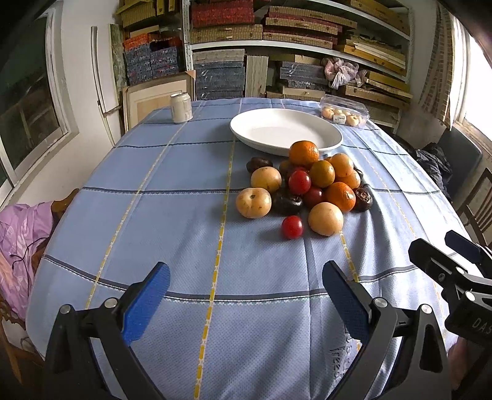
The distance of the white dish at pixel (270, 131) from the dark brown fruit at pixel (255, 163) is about 19 cm.
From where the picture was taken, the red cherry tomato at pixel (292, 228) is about 21 cm away.
